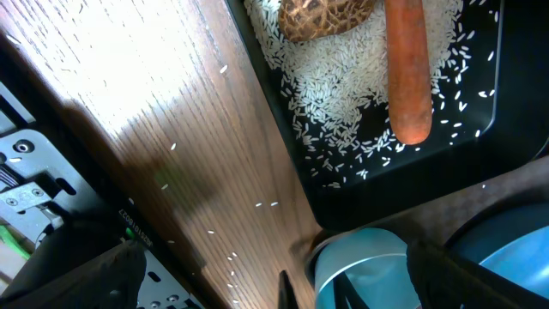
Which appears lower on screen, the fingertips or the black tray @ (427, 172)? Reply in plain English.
The fingertips are lower in the camera image.

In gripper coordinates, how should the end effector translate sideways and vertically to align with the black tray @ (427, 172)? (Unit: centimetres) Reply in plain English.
You'd move 13.3 centimeters right and 4.9 centimeters down.

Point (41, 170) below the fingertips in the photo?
No.

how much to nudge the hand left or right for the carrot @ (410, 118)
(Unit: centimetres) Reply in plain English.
Roughly 9.4 centimeters right.

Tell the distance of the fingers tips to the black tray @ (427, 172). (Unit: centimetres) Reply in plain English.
Looks like 20.0 centimeters.

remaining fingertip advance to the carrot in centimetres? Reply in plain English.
It's 11.5 centimeters.

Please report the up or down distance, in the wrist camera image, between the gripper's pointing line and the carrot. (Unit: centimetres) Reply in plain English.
The carrot is 1.0 centimeters up.

